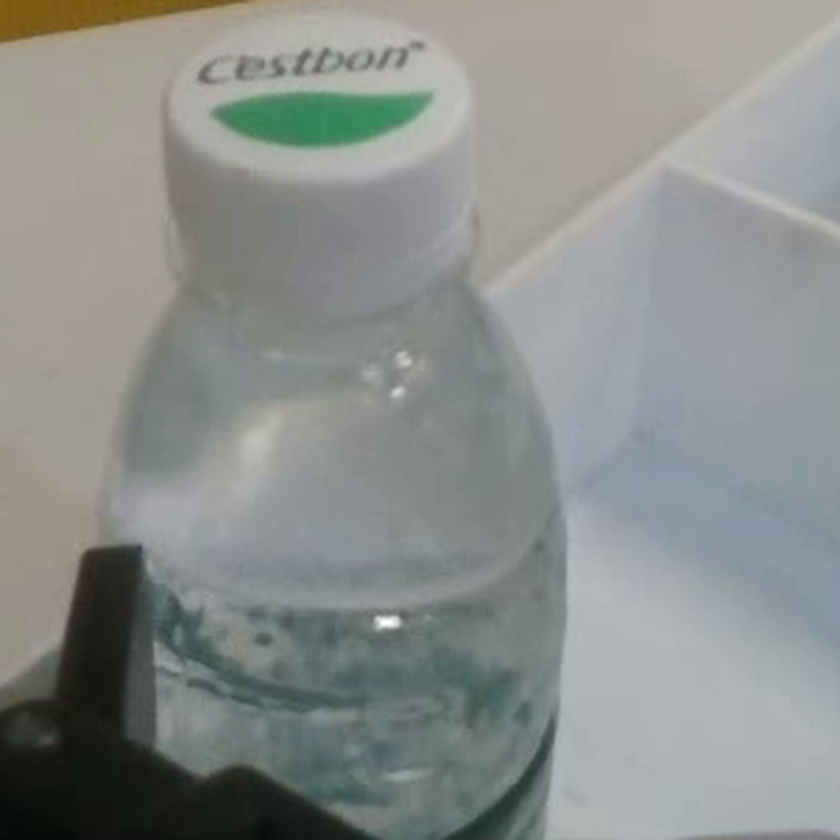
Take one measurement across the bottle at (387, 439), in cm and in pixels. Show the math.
True size ≈ 5.0 cm
Edges: (115, 439), (548, 439)
Size in pixels = 548 - 115 = 433 px
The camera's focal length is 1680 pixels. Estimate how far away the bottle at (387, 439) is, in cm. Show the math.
Depth = focal length × true size / size in pixels = 1680 × 5.0 / 433 = 19.4 cm
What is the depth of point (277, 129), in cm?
16.0
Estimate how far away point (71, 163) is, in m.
0.483
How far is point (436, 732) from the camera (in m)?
0.193
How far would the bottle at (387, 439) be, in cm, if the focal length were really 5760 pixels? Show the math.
Depth = focal length × true size / size in pixels = 5760 × 5.0 / 433 = 66.5 cm
